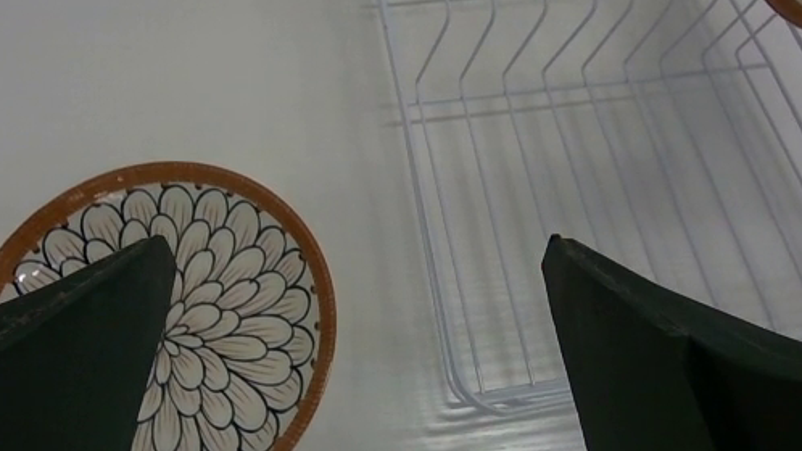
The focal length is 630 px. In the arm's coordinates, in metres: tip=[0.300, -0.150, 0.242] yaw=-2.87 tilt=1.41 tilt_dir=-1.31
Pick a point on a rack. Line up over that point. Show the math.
Rack: at (604, 89)
Where the gripper would land: (341, 423)
Error right in the picture: about 0.193 m
Error up in the picture: about 0.234 m
Picture right, in the arm's axes = (cos(yaw), sin(yaw)) = (cos(-2.87), sin(-2.87)) = (-0.963, -0.268)
Picture up, in the arm's axes = (-sin(yaw), cos(yaw)) = (0.268, -0.963)
Move = error right * picture right + error up * picture up = 0.193 * (-0.963, -0.268) + 0.234 * (0.268, -0.963) = (-0.123, -0.277) m
Target = tip + move = (0.300, -0.150) + (-0.123, -0.277) = (0.177, -0.427) m
Length of the move = sqrt((-0.123)^2 + (-0.277)^2) = 0.303 m
Already lined up (within 0.02 m)? 0.303 >= 0.02, so no
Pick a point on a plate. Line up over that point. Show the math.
Plate: at (245, 350)
Where the gripper would land: (341, 423)
Error right in the picture: about -0.057 m
Error up in the picture: about 0.039 m
Picture right, in the arm's axes = (cos(yaw), sin(yaw)) = (cos(-2.87), sin(-2.87)) = (-0.963, -0.268)
Picture up, in the arm's axes = (-sin(yaw), cos(yaw)) = (0.268, -0.963)
Move = error right * picture right + error up * picture up = -0.057 * (-0.963, -0.268) + 0.039 * (0.268, -0.963) = (0.065, -0.022) m
Target = tip + move = (0.300, -0.150) + (0.065, -0.022) = (0.365, -0.172) m
Length of the move = sqrt(0.065^2 + (-0.022)^2) = 0.069 m
Already lined up (within 0.02 m)? 0.069 >= 0.02, so no
